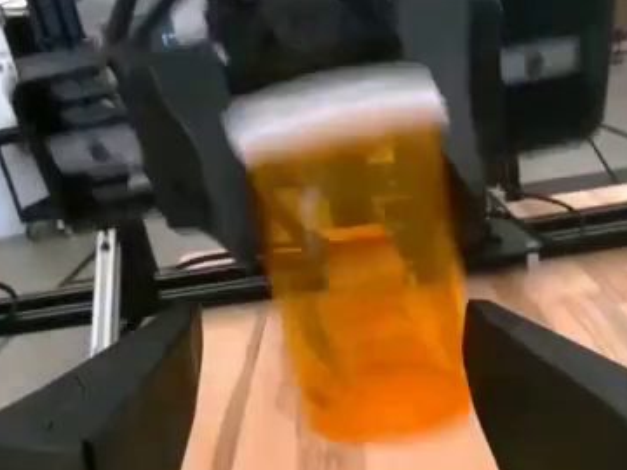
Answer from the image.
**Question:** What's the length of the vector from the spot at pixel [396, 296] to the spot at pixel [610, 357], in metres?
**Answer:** It's about 0.374 m.

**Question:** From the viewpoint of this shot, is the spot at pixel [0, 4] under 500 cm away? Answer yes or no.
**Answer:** Yes.

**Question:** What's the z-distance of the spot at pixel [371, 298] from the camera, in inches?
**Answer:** Approximately 4.6 in.

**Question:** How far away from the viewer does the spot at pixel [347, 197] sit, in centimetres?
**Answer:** The depth is 11.9 cm.

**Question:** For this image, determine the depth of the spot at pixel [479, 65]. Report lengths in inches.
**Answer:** Roughly 6.1 in from the viewpoint.

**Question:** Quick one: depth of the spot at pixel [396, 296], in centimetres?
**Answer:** It's 11.7 cm away.

